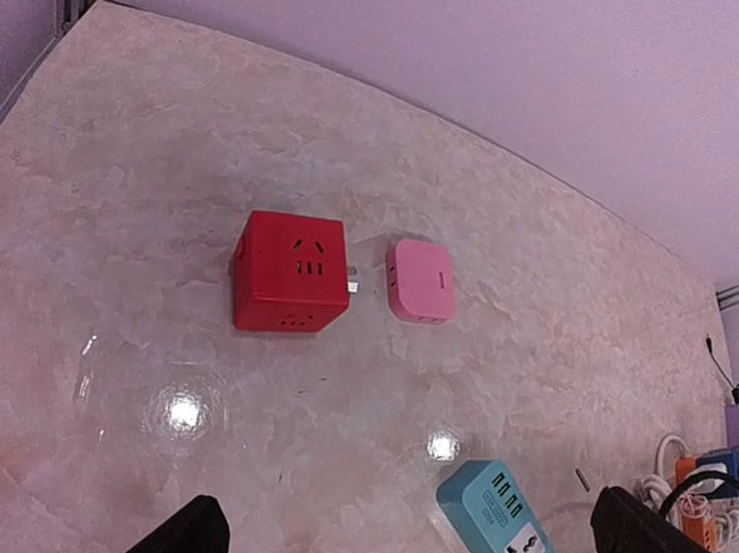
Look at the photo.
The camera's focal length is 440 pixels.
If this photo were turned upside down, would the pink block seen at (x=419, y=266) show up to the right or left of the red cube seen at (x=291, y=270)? left
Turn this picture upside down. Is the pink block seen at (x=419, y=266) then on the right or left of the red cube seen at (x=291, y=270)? left
